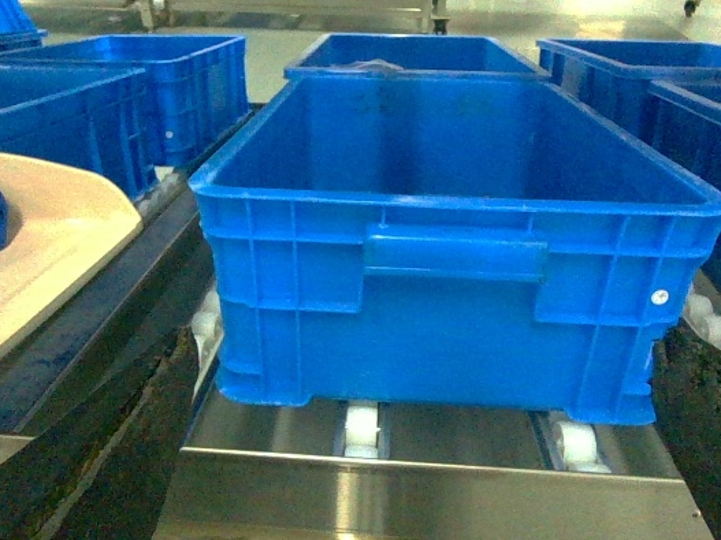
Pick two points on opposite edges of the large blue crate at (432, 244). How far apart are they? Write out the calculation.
True size ~ 29.8 cm
Endpoints: (204, 232), (705, 259)
Apparent size = sqrt((705 - 204)**2 + (259 - 232)**2) = 502 px
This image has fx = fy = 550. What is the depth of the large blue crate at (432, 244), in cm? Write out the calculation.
Depth = focal length * true size / apparent size = 550 * 29.8 / 502 = 32.6 cm
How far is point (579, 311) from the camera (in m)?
0.343
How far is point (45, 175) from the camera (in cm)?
34.1
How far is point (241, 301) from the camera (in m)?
0.350
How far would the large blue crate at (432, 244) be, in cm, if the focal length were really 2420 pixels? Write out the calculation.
Depth = focal length * true size / apparent size = 2420 * 29.8 / 502 = 143.7 cm
